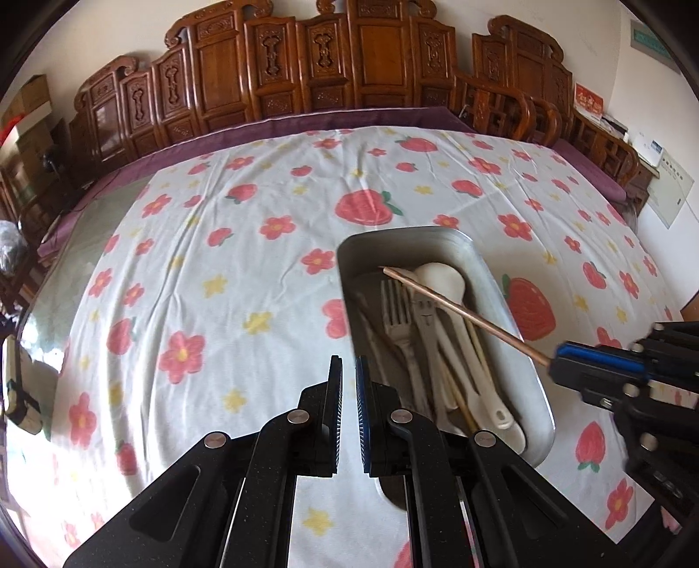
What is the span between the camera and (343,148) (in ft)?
1.42

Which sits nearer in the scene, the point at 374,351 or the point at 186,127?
the point at 374,351

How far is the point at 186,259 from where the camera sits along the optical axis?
28.8 centimetres

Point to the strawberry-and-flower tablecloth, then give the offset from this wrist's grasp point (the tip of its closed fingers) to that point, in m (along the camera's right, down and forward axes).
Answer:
[218,244], offset (-0.161, -0.100, 0.168)

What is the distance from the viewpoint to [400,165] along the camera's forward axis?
0.39 m

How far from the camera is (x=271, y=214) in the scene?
0.33 m

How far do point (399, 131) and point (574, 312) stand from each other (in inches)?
18.84

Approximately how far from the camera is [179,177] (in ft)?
1.41

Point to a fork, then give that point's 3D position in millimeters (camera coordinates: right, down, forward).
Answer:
[395, 315], at (40, 15, 227)

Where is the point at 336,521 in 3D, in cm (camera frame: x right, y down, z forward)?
(-0.9, 15.6, 13.9)

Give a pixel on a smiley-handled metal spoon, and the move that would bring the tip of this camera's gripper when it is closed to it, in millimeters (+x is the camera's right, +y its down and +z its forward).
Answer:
(426, 313), offset (64, -22, 86)

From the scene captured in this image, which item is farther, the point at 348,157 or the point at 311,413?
the point at 348,157

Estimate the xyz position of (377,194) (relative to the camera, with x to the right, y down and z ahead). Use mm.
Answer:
(38, -139, 343)

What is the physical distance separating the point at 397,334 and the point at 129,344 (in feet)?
0.93

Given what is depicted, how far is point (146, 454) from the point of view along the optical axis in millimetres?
156

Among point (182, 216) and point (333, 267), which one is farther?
point (182, 216)

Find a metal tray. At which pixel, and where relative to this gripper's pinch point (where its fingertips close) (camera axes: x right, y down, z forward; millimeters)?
[406,233], offset (50, -90, 95)

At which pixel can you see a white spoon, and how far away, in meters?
[441,279], 0.225 meters

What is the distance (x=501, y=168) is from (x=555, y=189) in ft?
0.40

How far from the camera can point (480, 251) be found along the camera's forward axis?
0.917 ft

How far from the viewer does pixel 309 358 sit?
215mm

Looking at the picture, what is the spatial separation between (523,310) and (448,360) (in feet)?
0.36
